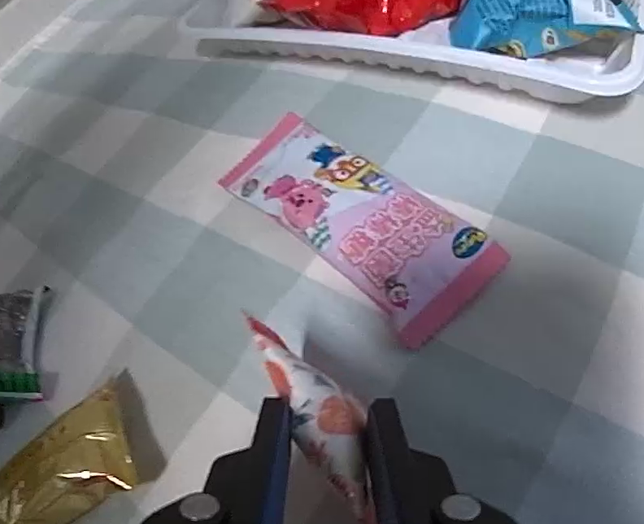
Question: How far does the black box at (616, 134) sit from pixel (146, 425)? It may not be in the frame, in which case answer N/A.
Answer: N/A

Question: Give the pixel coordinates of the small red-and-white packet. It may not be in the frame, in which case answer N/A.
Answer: (324, 417)

